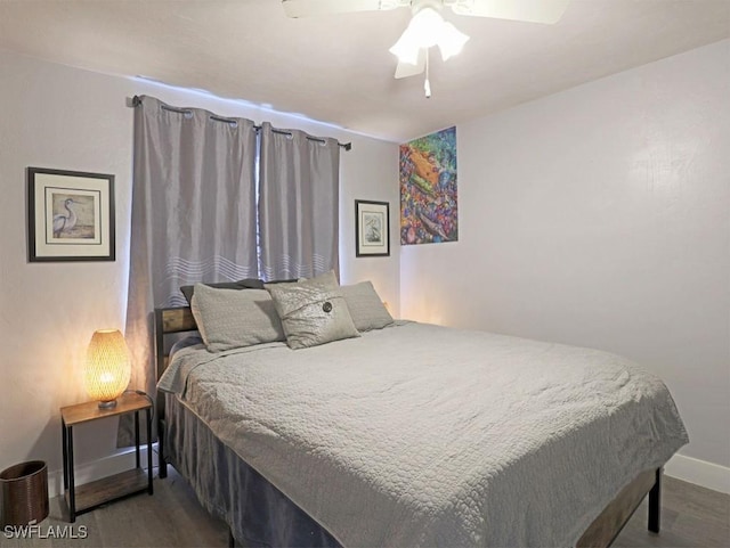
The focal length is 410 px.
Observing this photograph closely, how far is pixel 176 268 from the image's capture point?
266 centimetres

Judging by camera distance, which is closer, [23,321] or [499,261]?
[23,321]

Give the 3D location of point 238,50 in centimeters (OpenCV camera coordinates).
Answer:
(-66, -118, 218)

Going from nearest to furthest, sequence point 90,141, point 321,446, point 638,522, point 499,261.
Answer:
point 321,446 → point 638,522 → point 90,141 → point 499,261

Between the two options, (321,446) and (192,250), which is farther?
(192,250)

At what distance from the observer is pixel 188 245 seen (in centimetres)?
271

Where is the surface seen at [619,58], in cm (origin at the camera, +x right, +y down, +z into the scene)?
(146, -123, 237)

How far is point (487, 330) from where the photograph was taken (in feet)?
11.1

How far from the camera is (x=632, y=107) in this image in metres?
2.53

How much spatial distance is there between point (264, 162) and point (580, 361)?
7.92 ft

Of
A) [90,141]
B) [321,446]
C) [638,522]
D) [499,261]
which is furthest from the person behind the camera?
[499,261]

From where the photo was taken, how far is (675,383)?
242 centimetres

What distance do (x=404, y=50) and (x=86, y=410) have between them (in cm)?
236

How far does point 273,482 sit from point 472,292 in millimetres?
2531

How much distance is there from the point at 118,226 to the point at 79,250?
9.8 inches

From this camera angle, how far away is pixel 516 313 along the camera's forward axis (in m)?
3.20

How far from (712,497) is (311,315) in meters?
2.36

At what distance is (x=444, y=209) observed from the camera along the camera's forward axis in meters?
3.71

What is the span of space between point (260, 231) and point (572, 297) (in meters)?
2.26

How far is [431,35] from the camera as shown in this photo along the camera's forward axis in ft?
5.04

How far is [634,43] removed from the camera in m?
2.20

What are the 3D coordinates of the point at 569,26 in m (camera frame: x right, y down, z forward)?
(0.99, -1.20, 2.00)

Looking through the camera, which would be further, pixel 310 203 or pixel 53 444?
pixel 310 203
